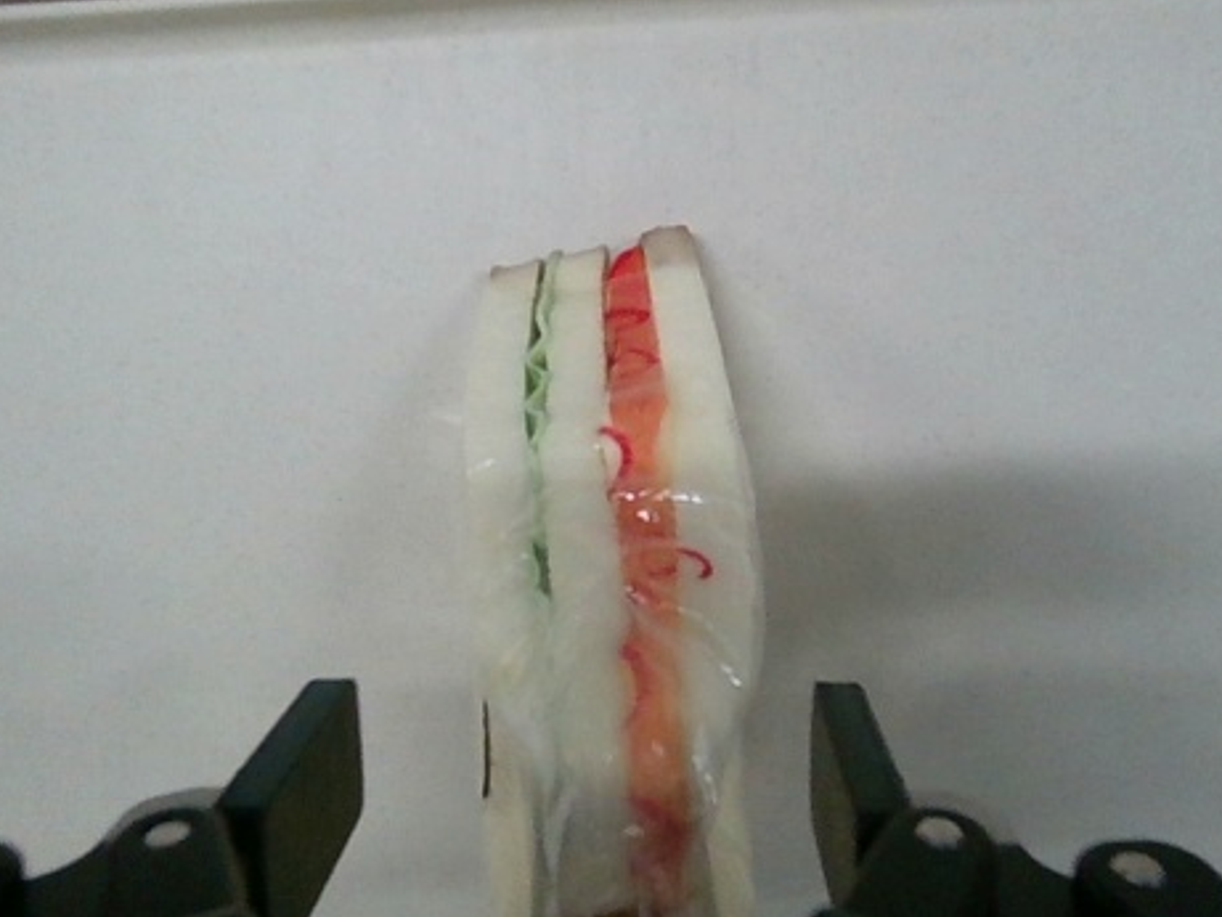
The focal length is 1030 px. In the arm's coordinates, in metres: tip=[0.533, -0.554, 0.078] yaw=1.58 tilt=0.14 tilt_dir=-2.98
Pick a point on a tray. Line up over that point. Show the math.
Tray: pixel (1085, 269)
Spot straight below the gripper: (591, 716)
Error right in the picture ≈ 0.105 m
Error up in the picture ≈ 0.076 m
Picture right, in the arm's axes = (cos(yaw), sin(yaw)) = (cos(1.58), sin(1.58)) = (-0.009, 1.000)
Picture up, in the arm's axes = (-sin(yaw), cos(yaw)) = (-1.000, -0.009)
Move = error right × picture right + error up × picture up = 0.105 × (-0.009, 1.000) + 0.076 × (-1.000, -0.009) = (-0.077, 0.104) m
New position = tip + move = (0.533, -0.554) + (-0.077, 0.104) = (0.456, -0.450) m
Length of the move = √((-0.077)² + 0.104²) = 0.129 m
Lined up already (within 0.02 m)? 0.129 ≥ 0.02, so no
